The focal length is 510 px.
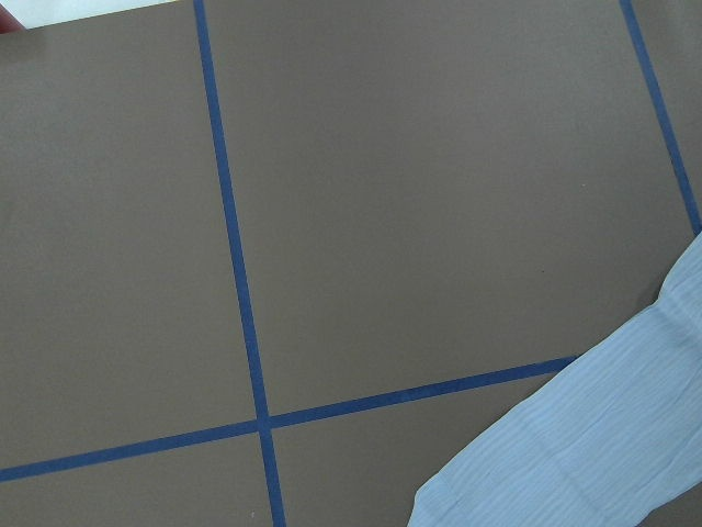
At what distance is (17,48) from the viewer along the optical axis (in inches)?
18.87

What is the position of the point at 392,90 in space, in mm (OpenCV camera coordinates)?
(37, -162, 469)

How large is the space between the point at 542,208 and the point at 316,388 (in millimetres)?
251

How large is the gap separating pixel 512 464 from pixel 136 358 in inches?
12.74

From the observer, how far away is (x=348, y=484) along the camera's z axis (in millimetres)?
414

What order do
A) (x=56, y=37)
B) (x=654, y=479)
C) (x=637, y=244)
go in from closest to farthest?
(x=654, y=479)
(x=637, y=244)
(x=56, y=37)

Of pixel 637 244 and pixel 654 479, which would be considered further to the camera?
pixel 637 244

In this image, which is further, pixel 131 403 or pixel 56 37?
pixel 56 37

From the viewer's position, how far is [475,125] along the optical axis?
1.519ft

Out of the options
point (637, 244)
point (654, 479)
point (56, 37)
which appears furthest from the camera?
point (56, 37)

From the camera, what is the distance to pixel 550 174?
45.5cm

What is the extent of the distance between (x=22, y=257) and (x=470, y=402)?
40.6 cm

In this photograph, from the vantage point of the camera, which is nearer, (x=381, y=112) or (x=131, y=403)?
(x=131, y=403)

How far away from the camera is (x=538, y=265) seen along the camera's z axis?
1.450 feet

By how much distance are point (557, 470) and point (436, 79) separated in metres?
0.354

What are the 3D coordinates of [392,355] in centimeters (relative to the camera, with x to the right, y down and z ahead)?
(3.4, 7.5, 43.0)

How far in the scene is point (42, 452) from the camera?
419mm

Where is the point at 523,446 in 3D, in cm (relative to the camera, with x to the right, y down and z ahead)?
(14.0, 14.6, 41.6)

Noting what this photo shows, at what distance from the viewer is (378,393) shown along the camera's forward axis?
425mm

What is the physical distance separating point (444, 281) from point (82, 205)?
12.86 inches

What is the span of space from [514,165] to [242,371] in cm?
29.9

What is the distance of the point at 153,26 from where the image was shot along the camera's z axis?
1.580 ft

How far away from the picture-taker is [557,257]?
17.44 inches
